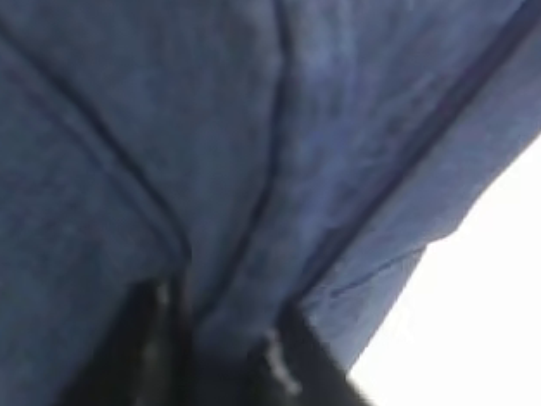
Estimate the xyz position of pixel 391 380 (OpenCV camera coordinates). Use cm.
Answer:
(3.5, 5.2, 26.2)

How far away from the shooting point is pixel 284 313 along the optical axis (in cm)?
10.6

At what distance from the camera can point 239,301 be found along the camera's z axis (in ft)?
0.351

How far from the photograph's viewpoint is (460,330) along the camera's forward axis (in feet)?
0.918

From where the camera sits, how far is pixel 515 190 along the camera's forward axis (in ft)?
1.033

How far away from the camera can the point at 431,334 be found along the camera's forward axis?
274 millimetres

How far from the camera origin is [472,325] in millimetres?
283

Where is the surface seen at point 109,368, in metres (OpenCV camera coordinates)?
(-0.017, 0.018, 0.092)

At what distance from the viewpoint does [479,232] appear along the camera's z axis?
0.300 m

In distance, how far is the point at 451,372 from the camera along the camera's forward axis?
272 mm

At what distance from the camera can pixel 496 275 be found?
295 mm
